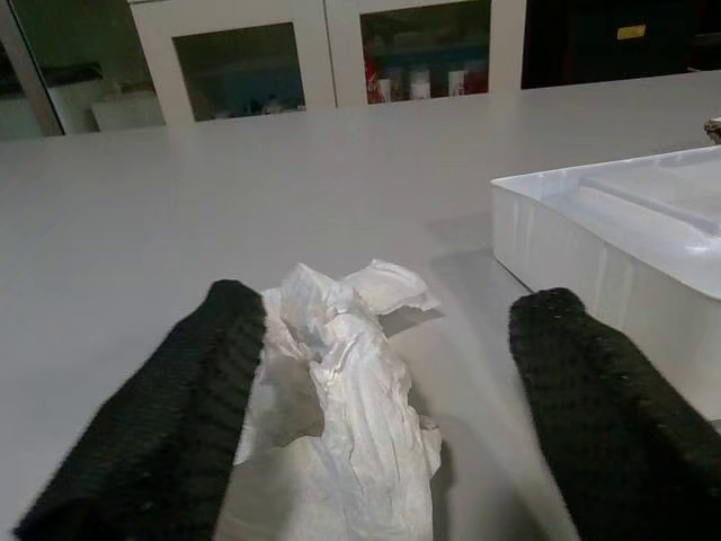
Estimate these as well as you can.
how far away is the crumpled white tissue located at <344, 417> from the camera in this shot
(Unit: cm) 9.3cm
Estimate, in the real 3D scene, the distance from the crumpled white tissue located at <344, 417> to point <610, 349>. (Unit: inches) 2.0in
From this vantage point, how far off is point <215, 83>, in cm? 90.3cm
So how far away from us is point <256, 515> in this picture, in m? 0.085m
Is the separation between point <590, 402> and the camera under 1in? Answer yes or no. no
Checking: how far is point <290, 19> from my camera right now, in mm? 818mm
